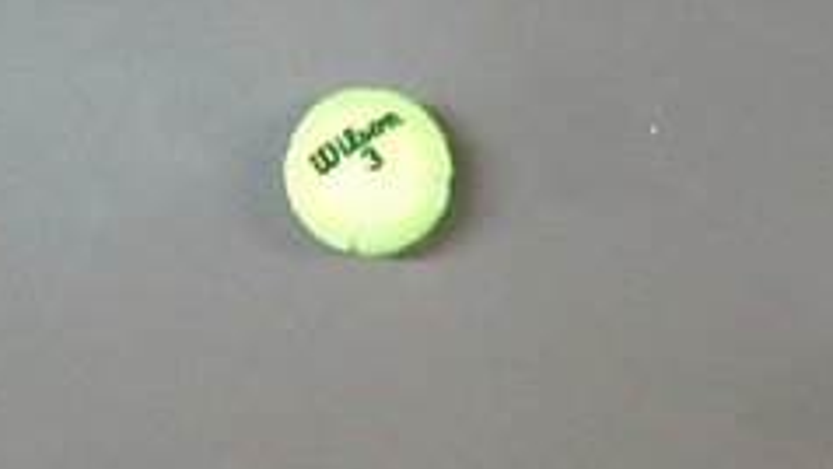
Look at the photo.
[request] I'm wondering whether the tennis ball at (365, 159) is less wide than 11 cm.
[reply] yes
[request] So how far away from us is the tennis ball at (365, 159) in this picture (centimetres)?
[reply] 53.9 cm
